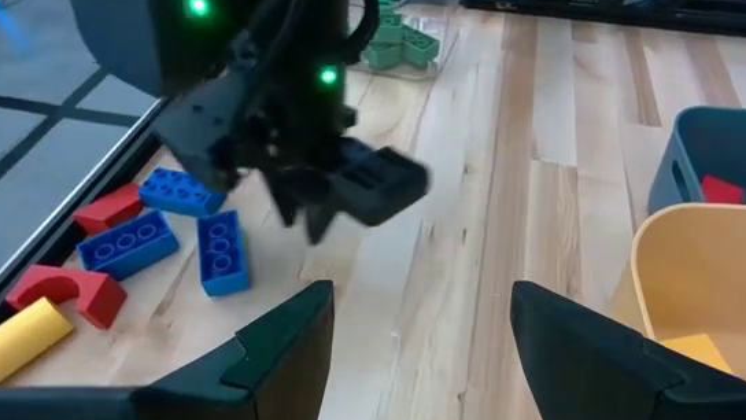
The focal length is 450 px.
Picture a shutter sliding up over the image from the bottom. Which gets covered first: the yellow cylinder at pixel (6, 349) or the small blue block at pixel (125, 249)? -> the yellow cylinder
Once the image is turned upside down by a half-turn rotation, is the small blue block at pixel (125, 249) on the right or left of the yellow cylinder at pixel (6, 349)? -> left
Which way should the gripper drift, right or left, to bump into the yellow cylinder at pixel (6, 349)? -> left
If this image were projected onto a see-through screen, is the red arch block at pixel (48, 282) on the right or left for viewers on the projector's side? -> left
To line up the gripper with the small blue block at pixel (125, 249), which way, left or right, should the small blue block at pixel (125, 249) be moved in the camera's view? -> right
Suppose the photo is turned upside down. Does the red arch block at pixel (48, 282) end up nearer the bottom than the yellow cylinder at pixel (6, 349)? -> yes
